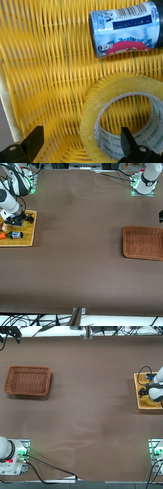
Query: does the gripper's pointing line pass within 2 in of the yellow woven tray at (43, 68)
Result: nope
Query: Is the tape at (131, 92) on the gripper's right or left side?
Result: right
